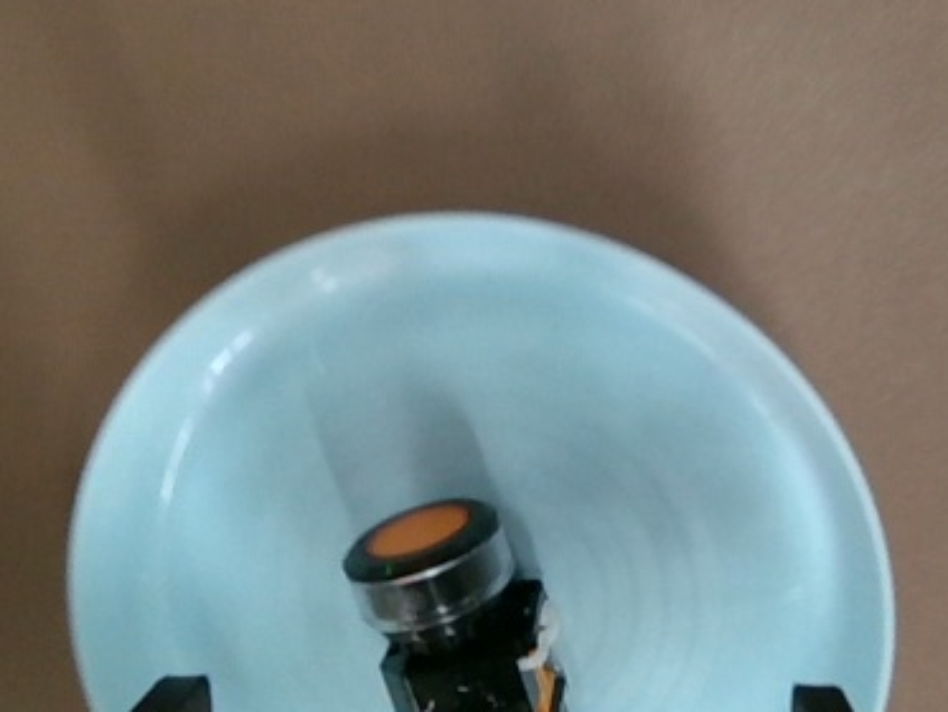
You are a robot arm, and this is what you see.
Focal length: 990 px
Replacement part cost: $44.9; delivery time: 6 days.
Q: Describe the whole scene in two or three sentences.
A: A shiny light blue plate sits on a plain brown surface, cut off by the bottom of the frame. In front of it or on it is a dark device with a round, silver-banded top and an orange center, with a bit of wiring at its side. Two dark tips, probably the gripper's, poke in at the lower left and lower right.
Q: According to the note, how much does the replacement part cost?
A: The replacement part costs $44.9.
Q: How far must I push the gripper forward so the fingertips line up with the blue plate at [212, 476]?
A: Estimated 6.9 cm.
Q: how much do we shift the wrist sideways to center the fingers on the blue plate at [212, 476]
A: Approximately 7.3 cm to the left.
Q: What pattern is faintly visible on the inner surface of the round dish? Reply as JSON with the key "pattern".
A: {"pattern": "concentric rings"}
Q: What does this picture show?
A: It shows a light blue plate on a brown surface, with a black and silver device topped by an orange disc in the lower middle.
